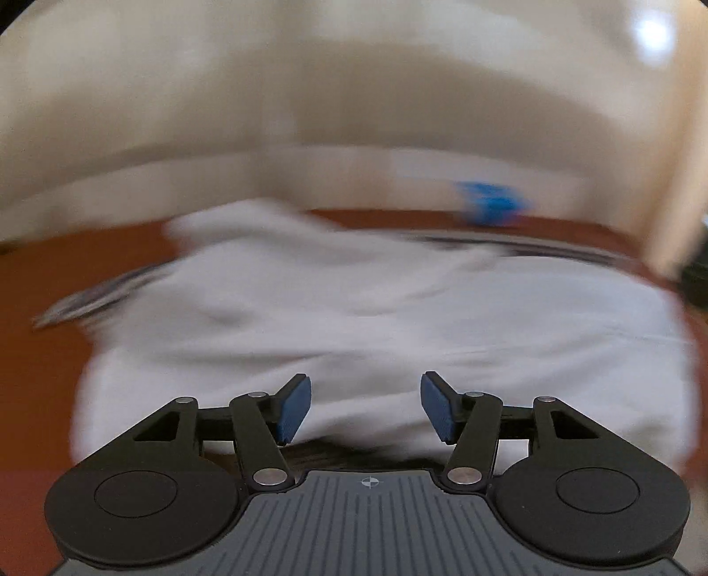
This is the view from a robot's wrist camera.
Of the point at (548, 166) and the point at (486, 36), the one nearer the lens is the point at (486, 36).
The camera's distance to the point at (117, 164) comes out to 16.2 in.
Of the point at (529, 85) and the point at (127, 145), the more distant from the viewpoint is the point at (529, 85).
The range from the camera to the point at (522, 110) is 19.8 in.
